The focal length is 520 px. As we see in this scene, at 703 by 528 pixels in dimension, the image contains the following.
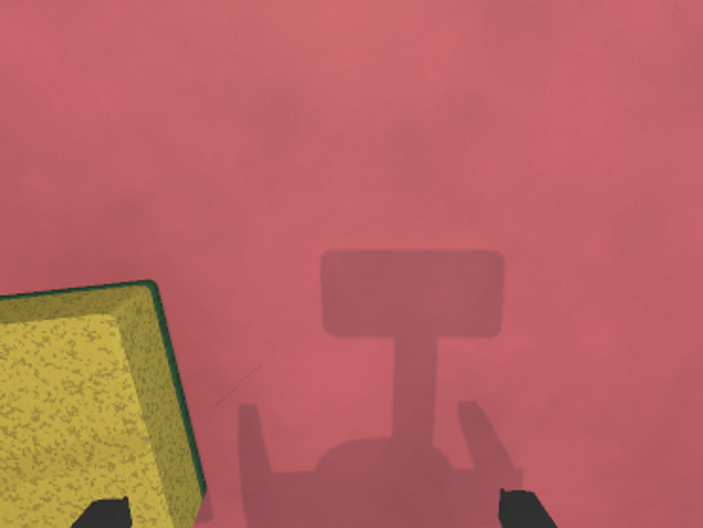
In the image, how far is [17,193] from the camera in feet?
0.615

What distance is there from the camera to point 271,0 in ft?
0.554

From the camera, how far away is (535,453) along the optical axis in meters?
0.213

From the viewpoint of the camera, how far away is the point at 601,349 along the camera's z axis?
0.200m

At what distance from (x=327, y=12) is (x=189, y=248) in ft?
0.305

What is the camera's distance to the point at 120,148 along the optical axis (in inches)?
7.18

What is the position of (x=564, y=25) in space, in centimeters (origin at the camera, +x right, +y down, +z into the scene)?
(6.8, -7.6, 16.9)

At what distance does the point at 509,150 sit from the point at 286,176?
3.05 inches

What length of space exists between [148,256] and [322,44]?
0.316ft

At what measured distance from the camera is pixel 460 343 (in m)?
0.200

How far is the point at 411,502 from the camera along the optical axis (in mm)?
221

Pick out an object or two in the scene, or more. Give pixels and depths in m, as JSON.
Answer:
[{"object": "sponge", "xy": [72, 415], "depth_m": 0.169}]

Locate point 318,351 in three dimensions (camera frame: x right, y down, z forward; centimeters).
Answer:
(-1.3, 3.4, 20.2)

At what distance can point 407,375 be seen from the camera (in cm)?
20.4
